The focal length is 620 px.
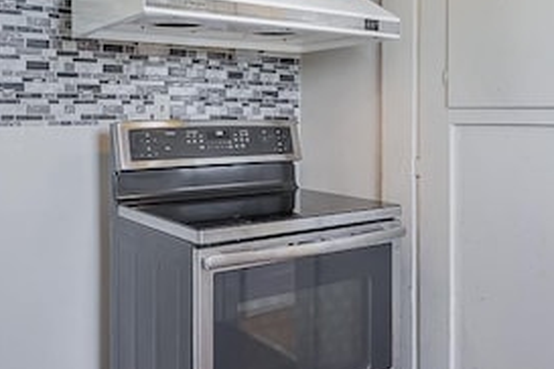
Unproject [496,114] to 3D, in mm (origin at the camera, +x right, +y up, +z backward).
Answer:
(701, 228, -1975)

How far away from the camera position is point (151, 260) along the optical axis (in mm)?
1910

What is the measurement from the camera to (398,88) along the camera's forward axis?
7.51 ft

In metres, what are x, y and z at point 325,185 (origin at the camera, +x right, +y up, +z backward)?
(0.21, 0.00, -2.69)

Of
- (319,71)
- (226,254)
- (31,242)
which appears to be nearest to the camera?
(226,254)

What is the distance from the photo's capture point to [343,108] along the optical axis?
2.59 m

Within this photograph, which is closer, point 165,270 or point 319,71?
point 165,270

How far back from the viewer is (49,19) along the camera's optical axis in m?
2.16

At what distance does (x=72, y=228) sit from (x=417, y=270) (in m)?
1.25

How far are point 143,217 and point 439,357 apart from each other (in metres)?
1.15

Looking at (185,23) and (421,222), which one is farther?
(421,222)

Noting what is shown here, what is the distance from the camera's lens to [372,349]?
2.10m

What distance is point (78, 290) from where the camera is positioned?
2318 millimetres

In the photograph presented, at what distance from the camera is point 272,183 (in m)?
2.40

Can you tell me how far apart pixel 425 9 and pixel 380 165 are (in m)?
0.62

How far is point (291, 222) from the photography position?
184 cm

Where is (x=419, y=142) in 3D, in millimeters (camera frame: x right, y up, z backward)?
(514, 155, -2249)

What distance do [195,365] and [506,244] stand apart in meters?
1.03

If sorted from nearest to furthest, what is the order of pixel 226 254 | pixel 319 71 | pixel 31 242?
pixel 226 254 < pixel 31 242 < pixel 319 71

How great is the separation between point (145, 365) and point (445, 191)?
1.13 m

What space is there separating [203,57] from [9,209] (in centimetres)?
94

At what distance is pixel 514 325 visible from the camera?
6.60 ft

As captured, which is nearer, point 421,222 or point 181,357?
point 181,357
